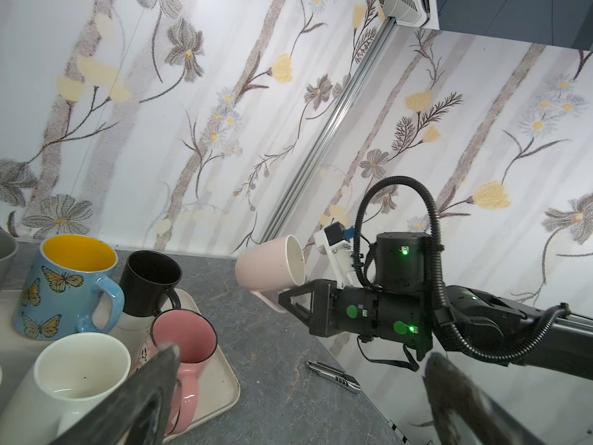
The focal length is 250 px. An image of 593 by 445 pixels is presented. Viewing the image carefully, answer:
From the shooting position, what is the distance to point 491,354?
0.248m

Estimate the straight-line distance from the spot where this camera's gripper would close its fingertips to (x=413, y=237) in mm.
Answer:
229

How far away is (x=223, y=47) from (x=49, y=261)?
1.701ft

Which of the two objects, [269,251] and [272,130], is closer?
[269,251]

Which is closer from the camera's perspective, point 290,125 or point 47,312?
point 47,312

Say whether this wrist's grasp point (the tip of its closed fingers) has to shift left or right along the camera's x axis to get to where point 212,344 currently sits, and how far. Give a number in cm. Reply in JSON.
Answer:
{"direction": "left", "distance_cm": 11.5}

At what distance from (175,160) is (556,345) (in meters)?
0.733

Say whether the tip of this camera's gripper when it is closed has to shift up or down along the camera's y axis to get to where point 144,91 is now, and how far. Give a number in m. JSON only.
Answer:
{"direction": "up", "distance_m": 0.304}

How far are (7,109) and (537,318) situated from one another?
0.783m

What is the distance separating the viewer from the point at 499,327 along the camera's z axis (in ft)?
0.829

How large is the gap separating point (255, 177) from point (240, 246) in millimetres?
256

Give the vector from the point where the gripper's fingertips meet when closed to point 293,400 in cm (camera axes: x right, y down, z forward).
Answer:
(-0.7, 27.8, 39.9)

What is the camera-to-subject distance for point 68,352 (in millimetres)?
278

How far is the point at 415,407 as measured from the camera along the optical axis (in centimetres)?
64.8

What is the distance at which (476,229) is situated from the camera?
2.082 ft

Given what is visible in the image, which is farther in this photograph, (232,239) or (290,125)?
(232,239)

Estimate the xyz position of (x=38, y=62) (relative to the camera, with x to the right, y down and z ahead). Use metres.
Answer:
(-0.416, -0.242, 0.406)

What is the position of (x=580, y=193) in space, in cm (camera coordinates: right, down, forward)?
(63.3, -6.2, 54.0)

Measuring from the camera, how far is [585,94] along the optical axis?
1.831 ft

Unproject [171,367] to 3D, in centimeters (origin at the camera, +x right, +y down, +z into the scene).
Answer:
(-4.6, 4.9, 9.2)

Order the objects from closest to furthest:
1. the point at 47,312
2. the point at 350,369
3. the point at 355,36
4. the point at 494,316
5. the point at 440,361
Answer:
the point at 440,361, the point at 494,316, the point at 47,312, the point at 350,369, the point at 355,36

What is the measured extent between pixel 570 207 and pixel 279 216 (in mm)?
801

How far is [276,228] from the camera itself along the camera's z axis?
3.205ft

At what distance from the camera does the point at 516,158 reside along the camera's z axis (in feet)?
2.001

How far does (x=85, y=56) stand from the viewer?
0.437m

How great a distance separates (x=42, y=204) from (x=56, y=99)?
0.629 ft

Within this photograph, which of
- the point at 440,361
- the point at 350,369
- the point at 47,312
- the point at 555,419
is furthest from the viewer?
the point at 350,369
